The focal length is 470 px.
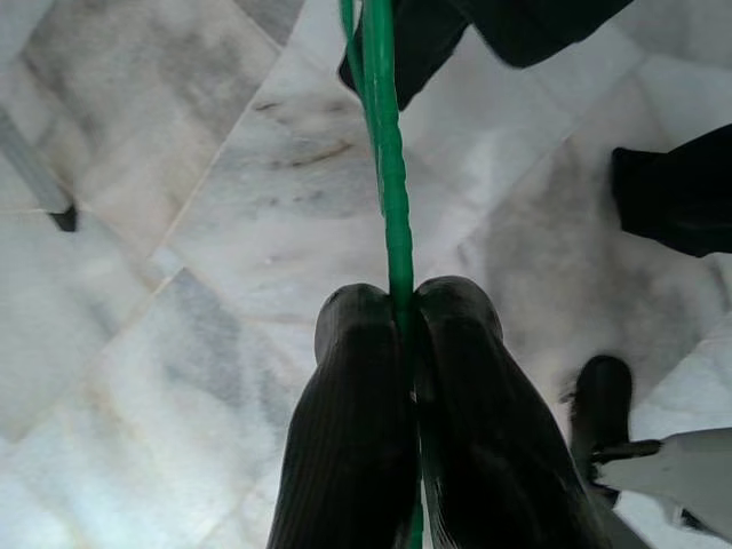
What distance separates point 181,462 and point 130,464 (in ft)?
0.222

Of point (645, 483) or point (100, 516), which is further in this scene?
point (100, 516)

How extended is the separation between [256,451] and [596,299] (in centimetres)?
48.0

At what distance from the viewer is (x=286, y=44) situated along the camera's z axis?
597mm

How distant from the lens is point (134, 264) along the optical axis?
60.1 cm

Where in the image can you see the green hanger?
(388, 172)

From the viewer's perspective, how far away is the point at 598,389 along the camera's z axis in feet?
1.857

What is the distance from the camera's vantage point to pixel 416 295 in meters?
0.086

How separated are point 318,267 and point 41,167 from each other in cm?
34.6

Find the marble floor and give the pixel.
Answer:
(207, 297)

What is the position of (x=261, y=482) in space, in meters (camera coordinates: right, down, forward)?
(-0.143, 0.272, 0.599)

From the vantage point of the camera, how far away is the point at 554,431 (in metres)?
0.063

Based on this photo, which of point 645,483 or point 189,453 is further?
point 189,453

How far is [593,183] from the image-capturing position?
1.936ft

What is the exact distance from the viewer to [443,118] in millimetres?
593

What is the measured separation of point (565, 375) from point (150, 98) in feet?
2.125

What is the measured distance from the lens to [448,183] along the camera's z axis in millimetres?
593

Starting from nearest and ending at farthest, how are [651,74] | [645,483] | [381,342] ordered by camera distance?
[381,342], [645,483], [651,74]

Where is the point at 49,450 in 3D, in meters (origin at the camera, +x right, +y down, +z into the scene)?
(-0.425, 0.234, 0.606)
